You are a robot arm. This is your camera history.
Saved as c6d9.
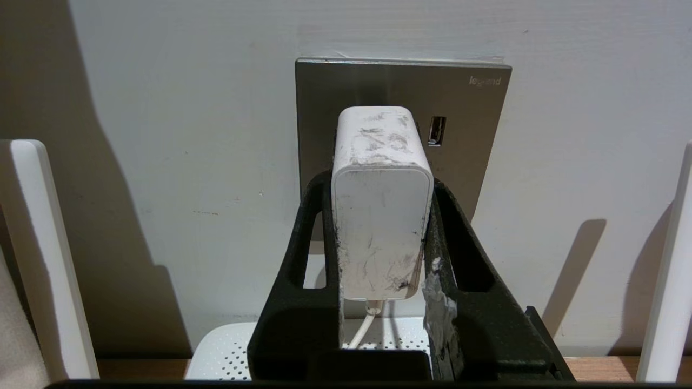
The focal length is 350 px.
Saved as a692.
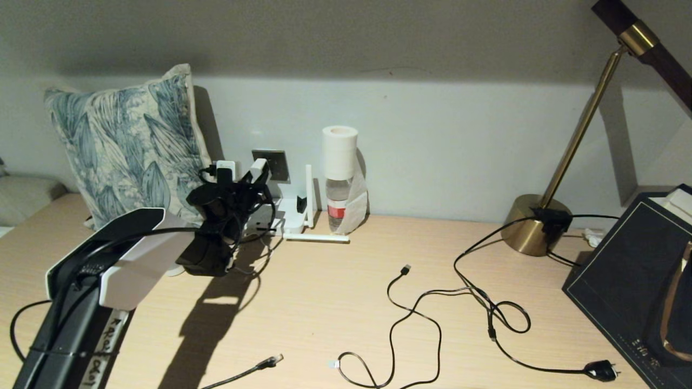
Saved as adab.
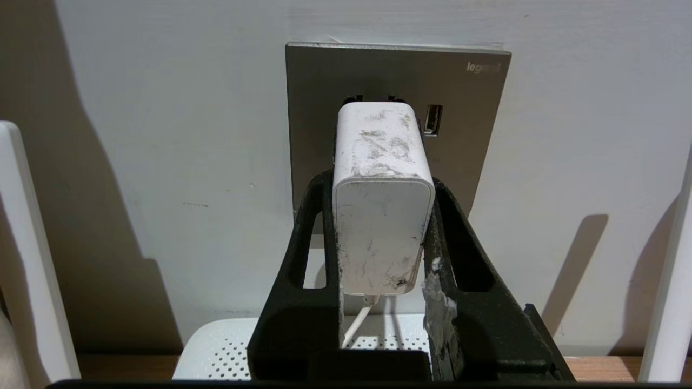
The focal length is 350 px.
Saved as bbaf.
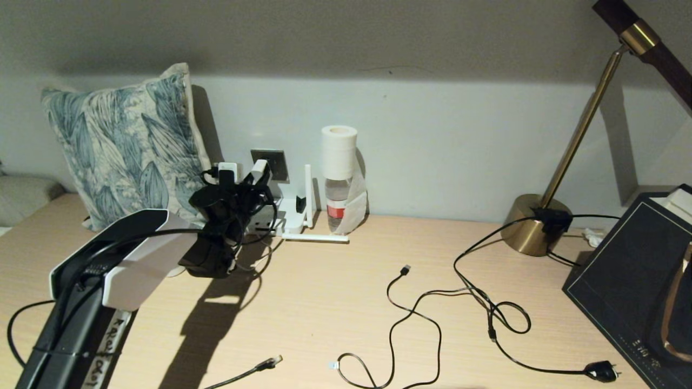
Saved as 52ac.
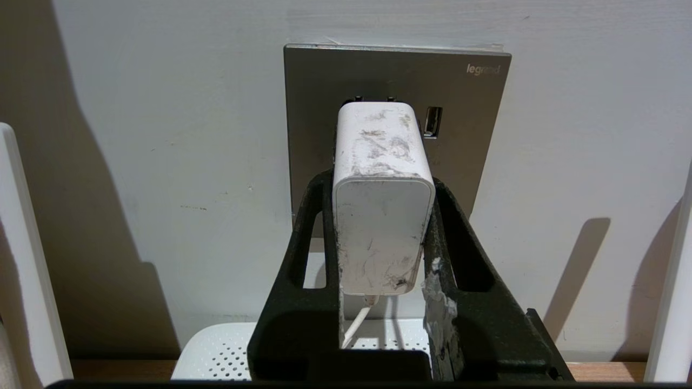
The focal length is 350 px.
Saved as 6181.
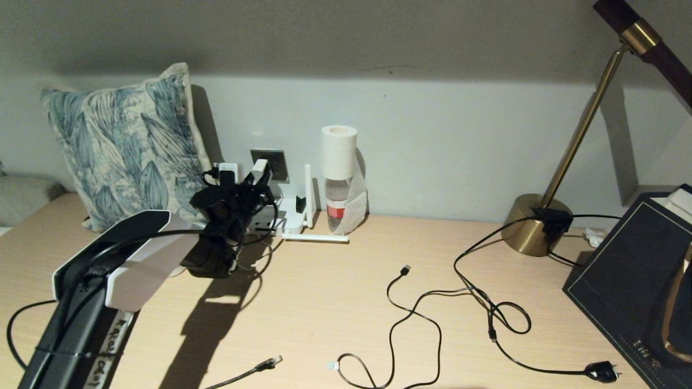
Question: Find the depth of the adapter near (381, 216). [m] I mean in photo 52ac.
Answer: 0.107

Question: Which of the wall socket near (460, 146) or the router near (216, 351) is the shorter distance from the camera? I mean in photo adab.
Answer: wall socket

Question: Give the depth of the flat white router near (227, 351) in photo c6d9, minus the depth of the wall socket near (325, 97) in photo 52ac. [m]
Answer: 0.057

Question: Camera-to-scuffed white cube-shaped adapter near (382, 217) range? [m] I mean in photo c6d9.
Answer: 0.108

